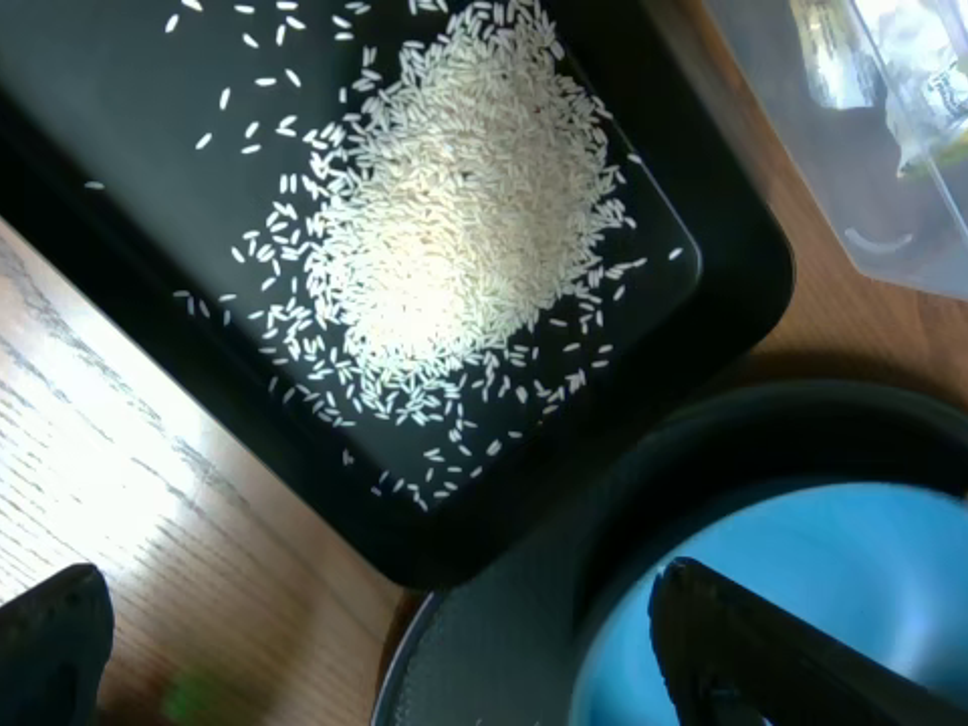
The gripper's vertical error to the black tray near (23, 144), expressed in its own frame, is 4 centimeters up.
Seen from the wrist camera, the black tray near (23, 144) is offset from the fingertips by 12 centimeters left.
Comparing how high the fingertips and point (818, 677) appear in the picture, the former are higher.
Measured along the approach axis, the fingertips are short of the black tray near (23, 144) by 16 centimeters.
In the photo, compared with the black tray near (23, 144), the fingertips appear lower.
